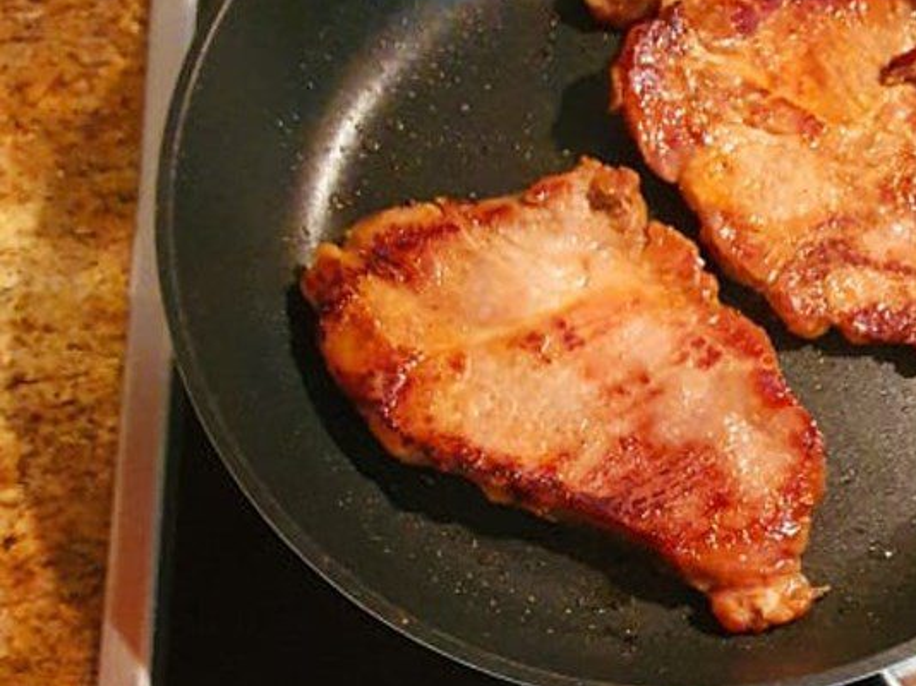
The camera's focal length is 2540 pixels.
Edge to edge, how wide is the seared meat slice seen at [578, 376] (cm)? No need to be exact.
9 cm, roughly.

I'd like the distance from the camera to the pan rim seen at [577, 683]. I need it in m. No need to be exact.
It's 0.67 m away.

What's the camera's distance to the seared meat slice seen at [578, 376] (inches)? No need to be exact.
Maybe 29 in.

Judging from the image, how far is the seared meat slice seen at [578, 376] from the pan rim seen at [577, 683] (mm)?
About 106 mm, straight-line.

